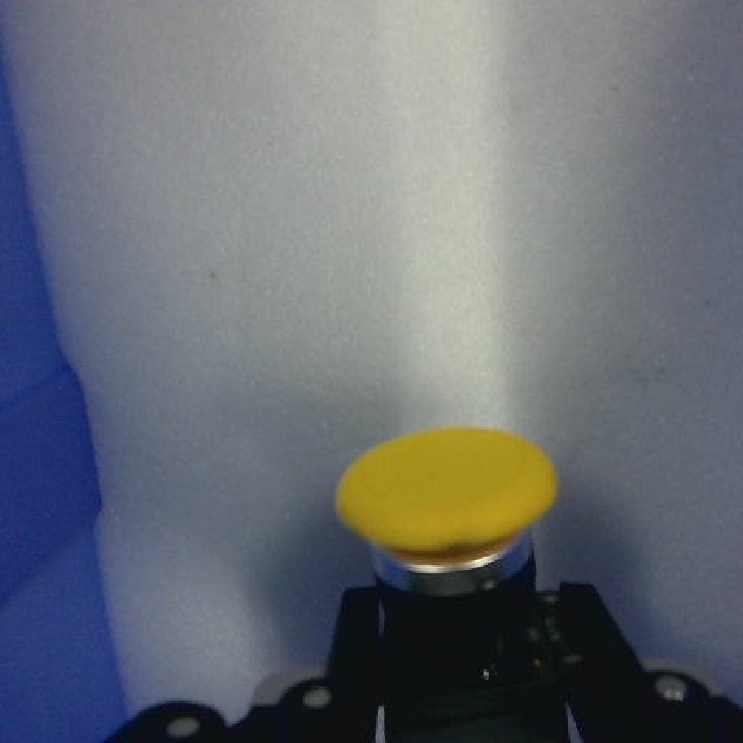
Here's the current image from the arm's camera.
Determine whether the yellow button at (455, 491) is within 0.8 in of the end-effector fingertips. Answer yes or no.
no
